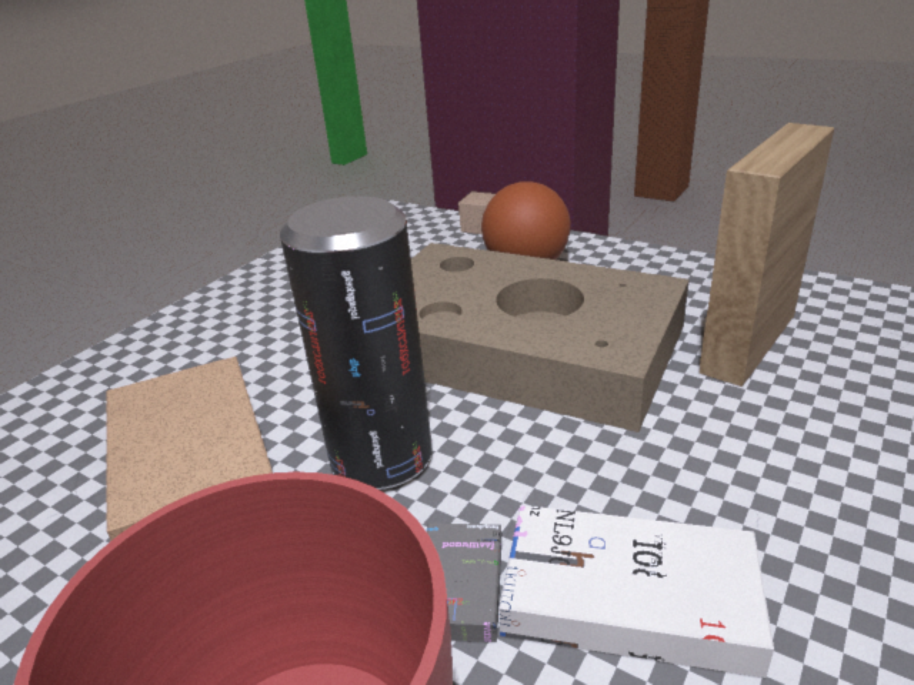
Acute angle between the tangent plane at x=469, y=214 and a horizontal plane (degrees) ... 90 degrees
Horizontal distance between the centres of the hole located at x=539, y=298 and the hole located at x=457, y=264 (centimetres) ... 7.5 cm
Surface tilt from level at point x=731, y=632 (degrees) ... 2 degrees
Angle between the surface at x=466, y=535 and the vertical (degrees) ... 90 degrees
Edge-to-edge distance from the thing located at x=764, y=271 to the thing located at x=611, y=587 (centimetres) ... 12.6 cm
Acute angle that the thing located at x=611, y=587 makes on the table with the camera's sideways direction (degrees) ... 13 degrees
